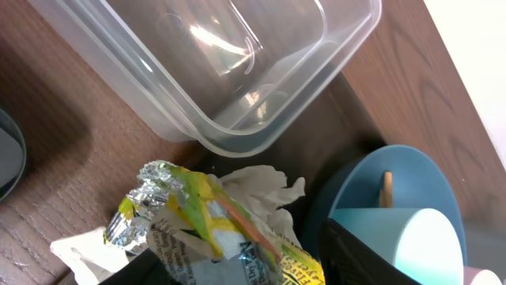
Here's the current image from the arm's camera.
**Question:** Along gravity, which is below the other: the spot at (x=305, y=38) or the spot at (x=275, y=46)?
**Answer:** the spot at (x=275, y=46)

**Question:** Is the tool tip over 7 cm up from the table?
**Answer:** yes

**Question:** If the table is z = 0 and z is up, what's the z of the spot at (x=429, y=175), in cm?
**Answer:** 4.4 cm

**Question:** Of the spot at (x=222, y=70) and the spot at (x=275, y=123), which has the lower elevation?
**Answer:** the spot at (x=222, y=70)

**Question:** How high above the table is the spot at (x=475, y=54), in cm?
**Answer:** 2.6 cm

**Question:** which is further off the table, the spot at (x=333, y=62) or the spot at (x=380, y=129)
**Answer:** the spot at (x=333, y=62)

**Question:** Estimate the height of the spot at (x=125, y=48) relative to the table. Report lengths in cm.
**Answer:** 9.2 cm

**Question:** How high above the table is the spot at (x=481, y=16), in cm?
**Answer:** 4.7 cm

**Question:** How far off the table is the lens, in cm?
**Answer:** 17.5 cm

